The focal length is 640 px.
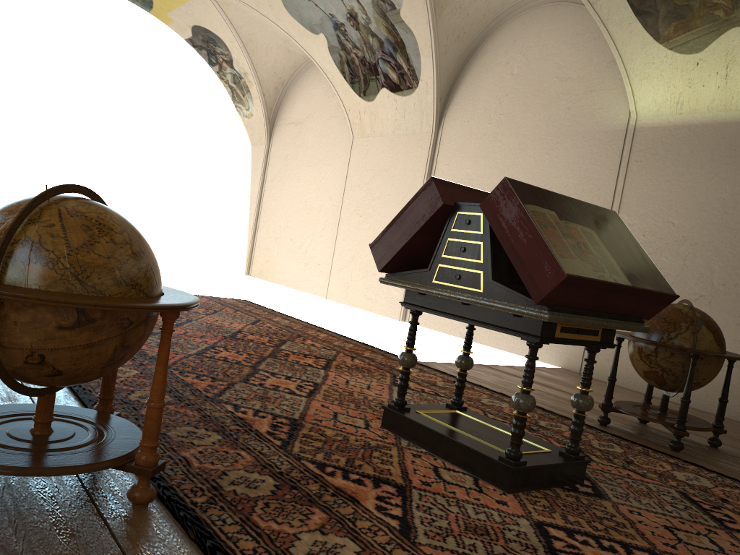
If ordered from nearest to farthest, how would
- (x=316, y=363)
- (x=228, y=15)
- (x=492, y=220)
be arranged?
(x=492, y=220) → (x=316, y=363) → (x=228, y=15)

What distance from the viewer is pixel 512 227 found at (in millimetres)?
3914

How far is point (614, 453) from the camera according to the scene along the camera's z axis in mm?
5474

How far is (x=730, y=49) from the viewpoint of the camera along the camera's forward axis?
8.75 meters

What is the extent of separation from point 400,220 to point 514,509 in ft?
7.10

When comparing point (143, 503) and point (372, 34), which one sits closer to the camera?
point (143, 503)

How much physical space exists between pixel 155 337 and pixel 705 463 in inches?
225

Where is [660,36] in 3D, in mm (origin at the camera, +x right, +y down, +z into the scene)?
(4259, -3726, 9406)

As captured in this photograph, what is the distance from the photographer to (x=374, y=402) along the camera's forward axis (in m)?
5.83

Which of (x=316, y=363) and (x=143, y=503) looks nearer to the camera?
(x=143, y=503)

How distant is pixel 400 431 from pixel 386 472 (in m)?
0.86

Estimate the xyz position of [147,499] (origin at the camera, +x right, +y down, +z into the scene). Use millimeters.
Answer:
(-1037, 977, 2990)

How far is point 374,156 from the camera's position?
51.0 feet

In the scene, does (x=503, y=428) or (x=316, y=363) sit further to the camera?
(x=316, y=363)

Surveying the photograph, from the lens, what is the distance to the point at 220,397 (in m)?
5.08

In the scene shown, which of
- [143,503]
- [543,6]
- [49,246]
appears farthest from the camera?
[543,6]

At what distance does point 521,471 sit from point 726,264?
6373mm

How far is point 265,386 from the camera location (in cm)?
571

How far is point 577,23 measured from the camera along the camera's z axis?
11.3 m

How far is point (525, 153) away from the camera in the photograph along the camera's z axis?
11.9m

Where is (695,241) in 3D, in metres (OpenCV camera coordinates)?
(4.66, -0.71, 9.18)

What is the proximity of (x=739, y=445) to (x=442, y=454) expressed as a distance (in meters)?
4.24

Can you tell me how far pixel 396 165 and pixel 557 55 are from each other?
4490 millimetres
